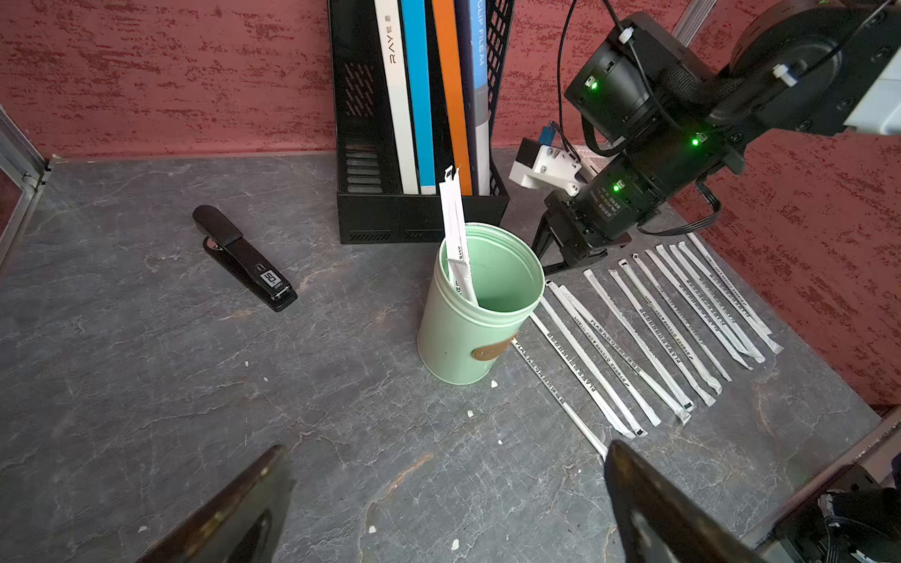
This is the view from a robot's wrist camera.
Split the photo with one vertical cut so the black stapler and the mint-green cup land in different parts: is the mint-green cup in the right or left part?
right

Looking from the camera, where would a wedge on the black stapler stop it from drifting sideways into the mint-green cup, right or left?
right

